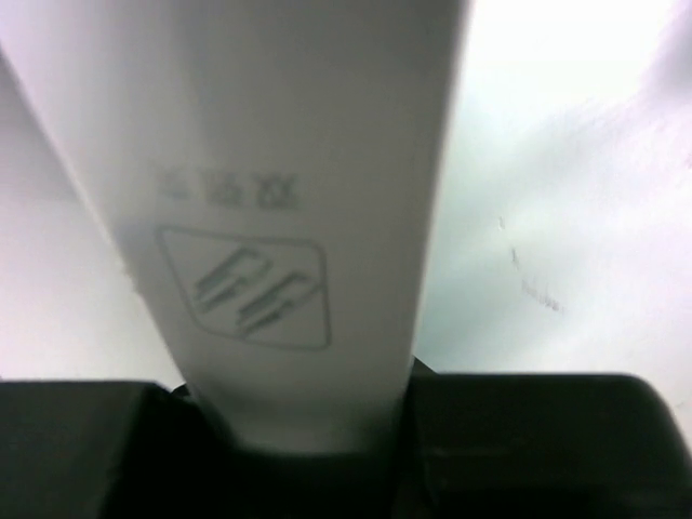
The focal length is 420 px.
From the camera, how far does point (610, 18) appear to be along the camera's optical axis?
20.2cm

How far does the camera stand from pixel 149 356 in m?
0.426

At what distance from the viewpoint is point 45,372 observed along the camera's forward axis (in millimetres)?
365

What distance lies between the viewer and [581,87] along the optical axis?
213 mm

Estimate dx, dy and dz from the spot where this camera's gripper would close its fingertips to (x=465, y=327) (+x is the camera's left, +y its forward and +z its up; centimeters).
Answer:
(-7.9, 11.4, -2.2)

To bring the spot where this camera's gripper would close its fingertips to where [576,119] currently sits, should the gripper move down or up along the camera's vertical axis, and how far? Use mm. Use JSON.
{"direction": "up", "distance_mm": 92}

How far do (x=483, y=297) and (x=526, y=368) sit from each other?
48mm

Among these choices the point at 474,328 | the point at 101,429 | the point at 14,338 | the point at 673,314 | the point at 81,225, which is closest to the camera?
the point at 101,429

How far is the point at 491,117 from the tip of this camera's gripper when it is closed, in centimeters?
15.7

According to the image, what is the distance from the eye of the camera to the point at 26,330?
37.0 cm

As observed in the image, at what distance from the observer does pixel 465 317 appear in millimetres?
262

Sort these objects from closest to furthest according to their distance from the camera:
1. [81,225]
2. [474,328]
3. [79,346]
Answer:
[474,328], [79,346], [81,225]

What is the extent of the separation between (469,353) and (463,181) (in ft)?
0.347

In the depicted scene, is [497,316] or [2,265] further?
[2,265]

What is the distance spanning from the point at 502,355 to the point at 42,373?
1.239ft

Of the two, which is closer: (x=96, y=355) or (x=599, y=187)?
(x=599, y=187)

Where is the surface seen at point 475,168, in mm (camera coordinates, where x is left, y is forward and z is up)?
(-73, 244, 56)

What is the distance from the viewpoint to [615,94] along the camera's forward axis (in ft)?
0.678

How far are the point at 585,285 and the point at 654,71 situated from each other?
4.27 inches

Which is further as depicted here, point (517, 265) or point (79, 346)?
point (79, 346)

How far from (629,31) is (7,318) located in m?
0.490

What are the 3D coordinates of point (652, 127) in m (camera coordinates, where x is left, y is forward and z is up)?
(-0.147, 0.202, 0.067)

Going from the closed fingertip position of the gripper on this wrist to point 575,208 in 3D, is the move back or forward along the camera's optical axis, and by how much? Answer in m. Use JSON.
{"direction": "forward", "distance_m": 0.074}

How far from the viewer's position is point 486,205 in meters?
0.245

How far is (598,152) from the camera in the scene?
21.4cm

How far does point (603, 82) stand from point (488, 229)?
9.2cm

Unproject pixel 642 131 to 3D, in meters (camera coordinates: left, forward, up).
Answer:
(-0.143, 0.204, 0.065)
